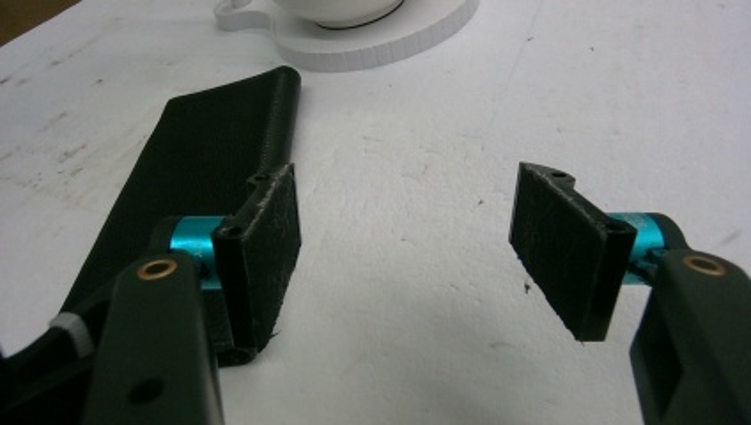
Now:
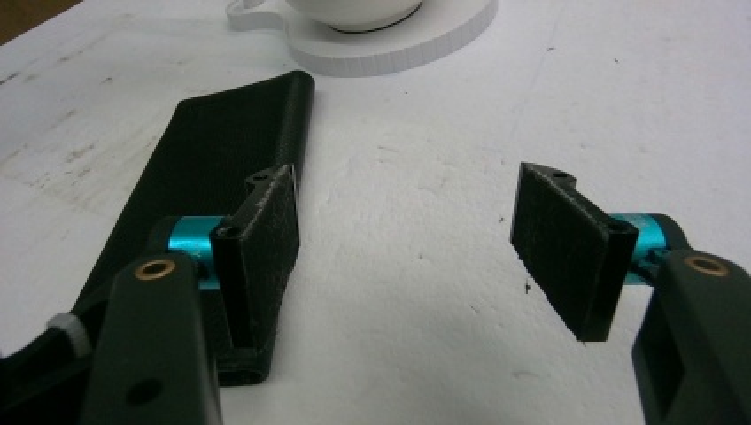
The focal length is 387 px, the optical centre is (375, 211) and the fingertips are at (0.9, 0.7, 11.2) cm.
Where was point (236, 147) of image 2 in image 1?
[224, 142]
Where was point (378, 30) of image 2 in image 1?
[361, 26]
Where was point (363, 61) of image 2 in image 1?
[348, 55]
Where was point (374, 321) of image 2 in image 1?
[359, 301]
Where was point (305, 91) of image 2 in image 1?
[291, 86]
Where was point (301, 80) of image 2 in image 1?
[288, 76]
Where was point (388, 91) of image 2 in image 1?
[372, 84]
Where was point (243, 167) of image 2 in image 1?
[231, 160]
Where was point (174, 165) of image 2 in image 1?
[164, 161]
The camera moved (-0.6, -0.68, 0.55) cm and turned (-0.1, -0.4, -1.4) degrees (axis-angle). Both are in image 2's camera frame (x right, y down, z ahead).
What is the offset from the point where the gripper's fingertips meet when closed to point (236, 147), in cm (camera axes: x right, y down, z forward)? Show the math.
Match in image 1: (224, 142)
Lens distortion: small
Corrected for the turn = (224, 142) rotated by (0.1, 0.4, 1.4) degrees = (229, 138)
Shift in y = 138 - 147 = -9 px, too small to triangulate
Depth by eye ≈ 20.7 cm
Right of the camera = (x - centre x) * depth / focal length = (236 - 375) * 20.7 / 387 = -7.4 cm
Down from the camera = (y - centre y) * depth / focal length = (147 - 211) * 20.7 / 387 = -3.4 cm
Offset = (right, down, depth) - fingertips = (-7.4, -3.4, 20.7) - (0.9, 0.7, 11.2) = (-8.3, -4.1, 9.5) cm
Would closing now pinch that exact spot? no
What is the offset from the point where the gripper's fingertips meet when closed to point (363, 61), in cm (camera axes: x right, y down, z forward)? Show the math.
Match in image 1: (348, 55)
Lens distortion: small
Corrected for the turn = (348, 55) rotated by (0.1, 0.4, 1.4) degrees = (355, 54)
Shift in x = 355 - 363 = -8 px, too small to triangulate
Depth by eye ≈ 25.6 cm
Right of the camera ≈ -0.7 cm
Down from the camera ≈ -10.1 cm
Offset = (right, down, depth) - fingertips = (-0.7, -10.1, 25.6) - (0.9, 0.7, 11.2) = (-1.6, -10.8, 14.4) cm
Would closing now pinch that exact spot? no
